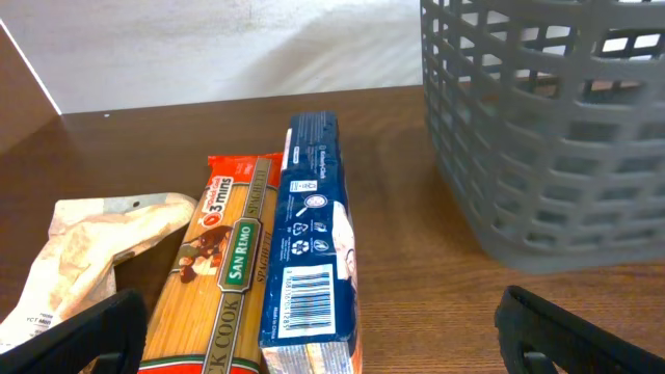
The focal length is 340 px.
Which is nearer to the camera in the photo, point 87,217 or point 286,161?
point 286,161

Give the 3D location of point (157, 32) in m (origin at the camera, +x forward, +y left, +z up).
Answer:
(0.551, 0.290, 0.256)

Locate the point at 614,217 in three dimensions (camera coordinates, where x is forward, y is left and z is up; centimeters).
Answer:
(22.4, -18.9, -2.0)

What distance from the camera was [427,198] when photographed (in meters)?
0.362

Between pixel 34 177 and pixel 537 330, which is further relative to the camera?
pixel 34 177

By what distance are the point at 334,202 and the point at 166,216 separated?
0.180m

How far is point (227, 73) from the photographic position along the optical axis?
0.593m

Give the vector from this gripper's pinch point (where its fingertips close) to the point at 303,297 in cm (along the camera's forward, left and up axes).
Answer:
(9.8, 1.6, -2.9)

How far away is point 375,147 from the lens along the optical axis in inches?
17.81

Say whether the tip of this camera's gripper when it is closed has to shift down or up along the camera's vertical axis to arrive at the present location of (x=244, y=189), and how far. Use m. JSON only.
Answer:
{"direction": "up", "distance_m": 0.032}

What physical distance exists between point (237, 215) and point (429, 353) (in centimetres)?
19.9

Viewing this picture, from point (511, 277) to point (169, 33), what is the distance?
1.963 ft

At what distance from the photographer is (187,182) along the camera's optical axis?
1.394 feet

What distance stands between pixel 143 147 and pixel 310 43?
0.311 meters

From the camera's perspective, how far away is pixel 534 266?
0.268m

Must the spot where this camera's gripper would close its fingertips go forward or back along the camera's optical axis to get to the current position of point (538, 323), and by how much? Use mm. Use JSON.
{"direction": "back", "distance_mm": 17}

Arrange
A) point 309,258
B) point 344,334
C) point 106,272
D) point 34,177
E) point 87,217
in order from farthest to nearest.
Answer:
point 34,177 > point 87,217 > point 106,272 > point 309,258 > point 344,334

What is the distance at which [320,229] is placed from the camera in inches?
9.20

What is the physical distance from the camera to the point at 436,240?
0.315 meters

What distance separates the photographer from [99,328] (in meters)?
0.073

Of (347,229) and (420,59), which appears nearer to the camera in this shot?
(347,229)

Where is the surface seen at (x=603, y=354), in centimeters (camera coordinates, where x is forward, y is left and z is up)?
(6.3, -5.1, -3.1)

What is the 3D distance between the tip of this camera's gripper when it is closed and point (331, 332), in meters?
0.093

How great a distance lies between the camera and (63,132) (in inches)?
22.76

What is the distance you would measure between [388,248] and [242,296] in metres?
0.135

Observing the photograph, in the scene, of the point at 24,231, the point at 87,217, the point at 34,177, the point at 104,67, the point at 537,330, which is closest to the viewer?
the point at 537,330

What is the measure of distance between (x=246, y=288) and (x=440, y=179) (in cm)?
24.4
